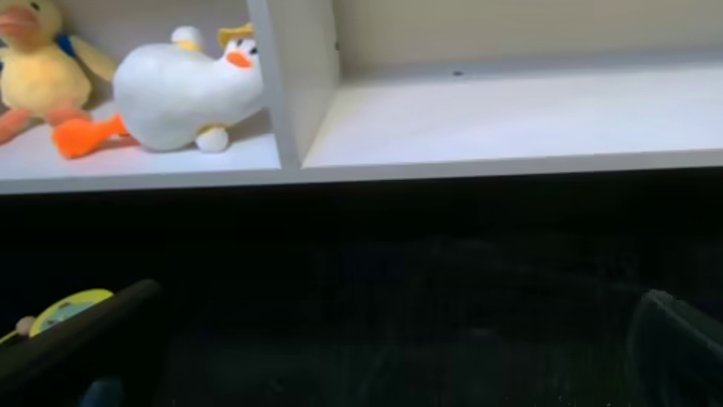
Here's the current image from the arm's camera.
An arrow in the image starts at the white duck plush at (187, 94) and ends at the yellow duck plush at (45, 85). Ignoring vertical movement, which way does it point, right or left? left
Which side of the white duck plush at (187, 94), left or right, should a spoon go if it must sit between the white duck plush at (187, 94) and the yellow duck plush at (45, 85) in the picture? left
